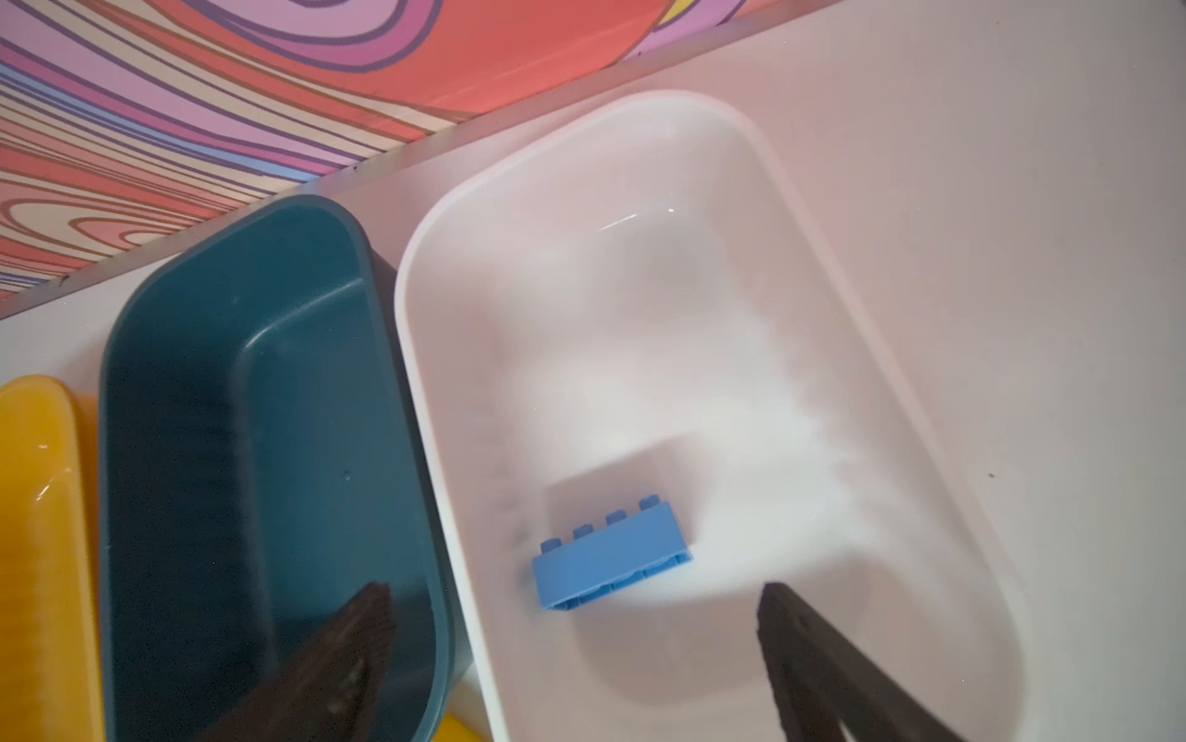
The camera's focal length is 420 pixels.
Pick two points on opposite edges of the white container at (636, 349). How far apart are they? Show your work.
Real size ≈ 16.2 cm
Opposite edges: (439, 509), (896, 399)
Size in pixels = √((896 − 439)² + (509 − 399)²) = 470 px
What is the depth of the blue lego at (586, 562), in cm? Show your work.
Real size ≈ 6.4 cm
Opposite edges: (536, 584), (678, 524)
Size in pixels = √((678 − 536)² + (584 − 524)²) = 154 px
Depth = focal length × real size / size in pixels = 420 × 6.4 / 154 = 17.5 cm
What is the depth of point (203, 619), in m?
0.21
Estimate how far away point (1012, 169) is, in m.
0.20
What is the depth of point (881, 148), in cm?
21.1
